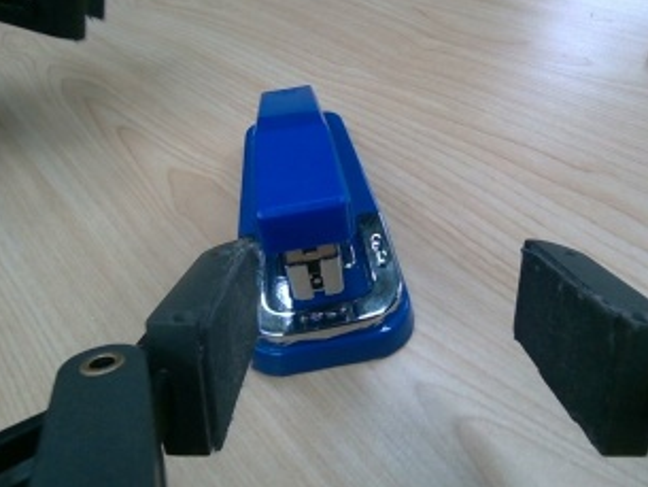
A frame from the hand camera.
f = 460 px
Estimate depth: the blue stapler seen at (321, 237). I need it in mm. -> About 117 mm.
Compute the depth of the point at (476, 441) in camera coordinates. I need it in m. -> About 0.127 m.
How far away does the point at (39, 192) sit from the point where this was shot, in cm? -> About 23.3 cm.
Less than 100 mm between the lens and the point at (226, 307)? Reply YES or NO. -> YES.
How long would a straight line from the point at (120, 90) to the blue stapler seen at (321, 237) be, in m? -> About 0.241 m.
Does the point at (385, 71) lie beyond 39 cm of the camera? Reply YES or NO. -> NO.
